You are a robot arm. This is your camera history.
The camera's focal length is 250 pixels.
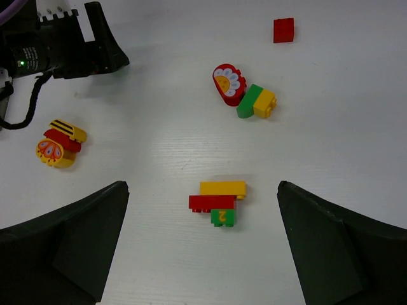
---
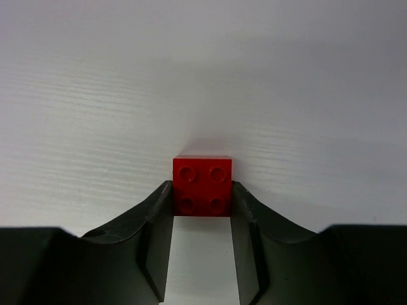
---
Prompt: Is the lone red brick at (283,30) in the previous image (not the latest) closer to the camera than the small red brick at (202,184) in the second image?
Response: nope

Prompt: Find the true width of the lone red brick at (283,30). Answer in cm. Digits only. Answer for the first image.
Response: 3.1

